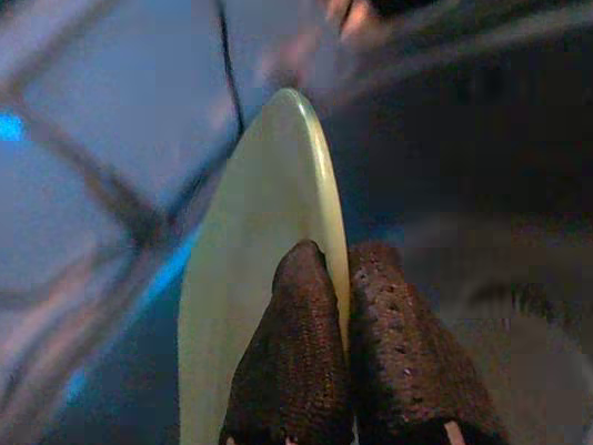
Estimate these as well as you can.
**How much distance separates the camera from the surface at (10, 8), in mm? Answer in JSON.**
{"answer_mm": 398}

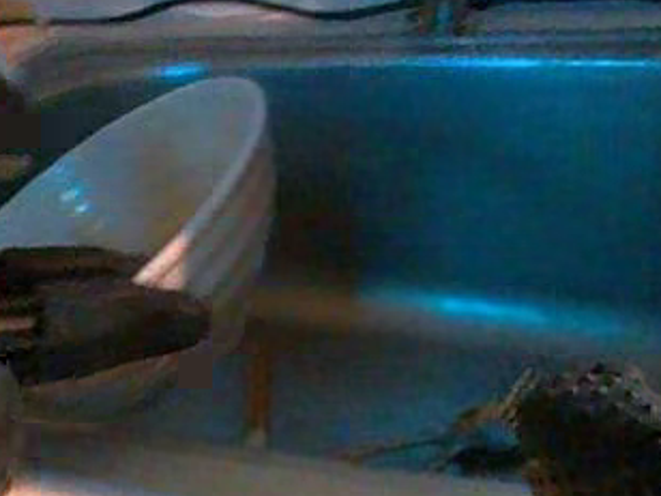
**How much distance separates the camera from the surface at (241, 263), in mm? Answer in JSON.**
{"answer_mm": 260}

